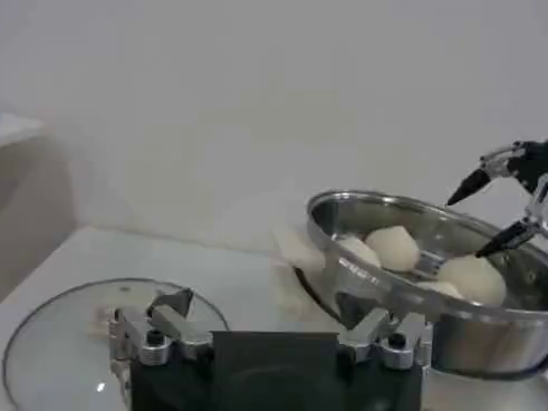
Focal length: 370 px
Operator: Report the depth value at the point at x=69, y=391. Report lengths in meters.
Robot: It's about 0.395 m away.
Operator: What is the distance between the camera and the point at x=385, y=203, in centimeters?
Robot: It's 55.6 cm away.
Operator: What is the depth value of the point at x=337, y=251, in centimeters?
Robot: 36.1 cm, roughly.
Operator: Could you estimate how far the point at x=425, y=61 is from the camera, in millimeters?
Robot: Depth: 645 mm.
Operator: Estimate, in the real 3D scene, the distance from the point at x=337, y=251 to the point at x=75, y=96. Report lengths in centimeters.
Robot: Estimated: 57.3 cm.
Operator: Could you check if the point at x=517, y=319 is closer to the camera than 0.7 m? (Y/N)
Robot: Y
